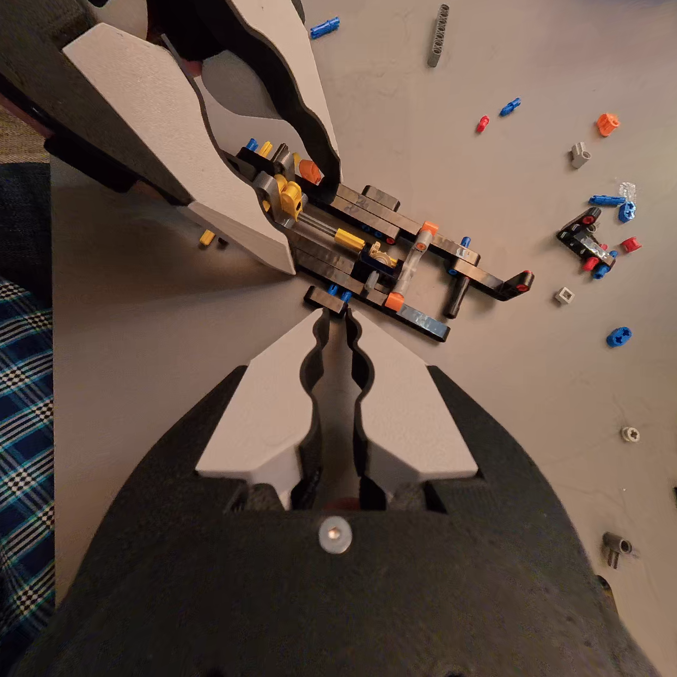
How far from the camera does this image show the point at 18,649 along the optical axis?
0.367ft

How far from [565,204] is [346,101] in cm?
16.7

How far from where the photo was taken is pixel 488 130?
20.4 cm

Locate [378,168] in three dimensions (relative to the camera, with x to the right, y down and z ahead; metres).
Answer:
(0.026, -0.110, 0.184)

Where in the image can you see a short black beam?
(326, 300)

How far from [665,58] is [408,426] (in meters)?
0.422

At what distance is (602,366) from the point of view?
17.0 cm

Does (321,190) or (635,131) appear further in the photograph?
(635,131)

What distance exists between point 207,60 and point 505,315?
198 millimetres

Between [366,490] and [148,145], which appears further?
[366,490]

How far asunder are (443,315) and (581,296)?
9.7cm

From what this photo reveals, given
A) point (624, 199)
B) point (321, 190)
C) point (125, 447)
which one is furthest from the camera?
point (624, 199)

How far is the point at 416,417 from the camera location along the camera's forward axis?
0.076 m

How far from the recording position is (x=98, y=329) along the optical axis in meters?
0.139

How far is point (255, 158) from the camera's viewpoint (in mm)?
161

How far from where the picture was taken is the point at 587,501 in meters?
0.149

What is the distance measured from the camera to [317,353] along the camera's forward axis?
0.336ft

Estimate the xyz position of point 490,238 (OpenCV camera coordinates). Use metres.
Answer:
(0.098, -0.064, 0.182)
